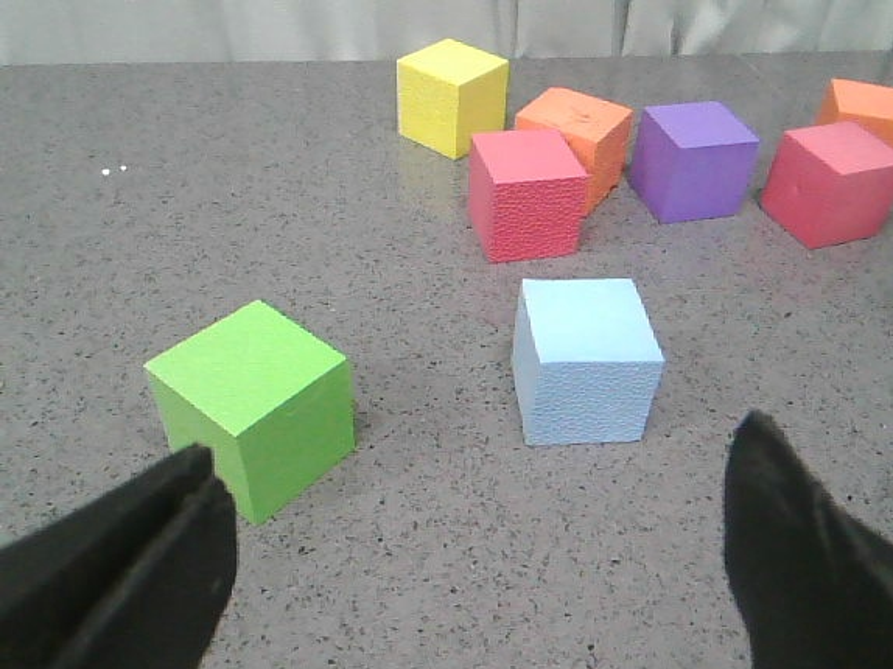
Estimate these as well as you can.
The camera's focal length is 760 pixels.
(1) Relative to the green cube at (x=254, y=389), is the camera's pointing error a rightward one?
Solution: yes
(2) Before grasping, the arm should get the green cube at (x=254, y=389) into the image centre. Should the camera yaw left or right?
Solution: left
(3) Which is nearer to bumping into the bottom border of the picture: the green cube at (x=254, y=389) or the pink cube at (x=526, y=178)?
Solution: the green cube
